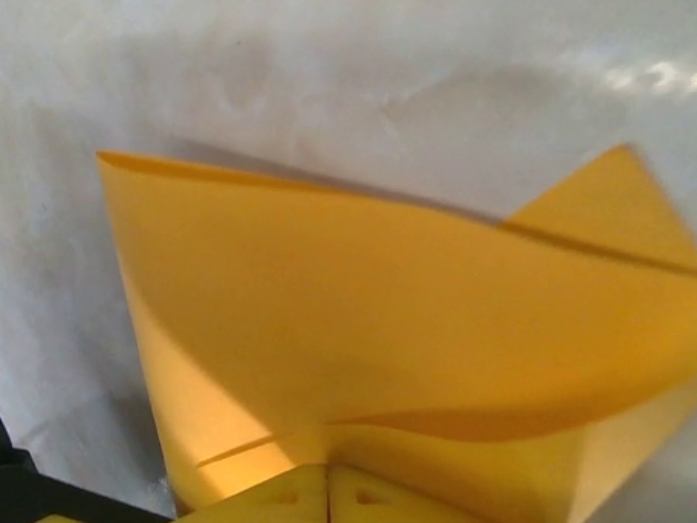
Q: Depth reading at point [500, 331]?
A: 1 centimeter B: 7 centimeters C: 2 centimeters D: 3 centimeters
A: B: 7 centimeters
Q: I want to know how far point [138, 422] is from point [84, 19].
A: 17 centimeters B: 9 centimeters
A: B: 9 centimeters
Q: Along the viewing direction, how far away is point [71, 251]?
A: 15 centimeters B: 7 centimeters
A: A: 15 centimeters
